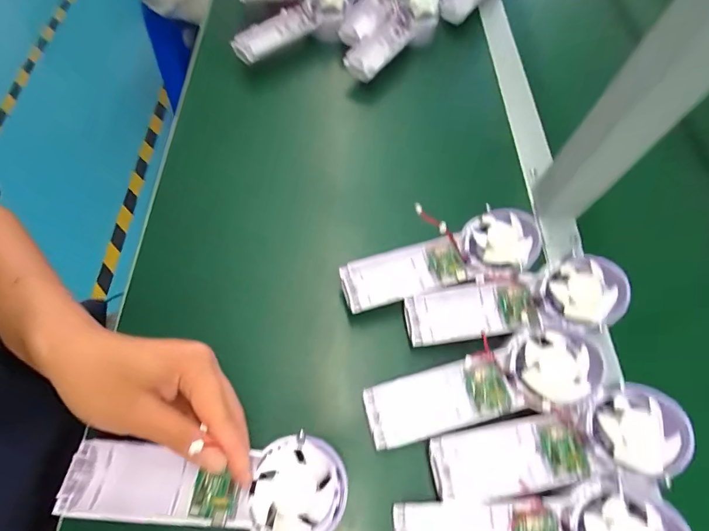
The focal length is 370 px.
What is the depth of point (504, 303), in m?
0.304
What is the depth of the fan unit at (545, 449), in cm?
26.3
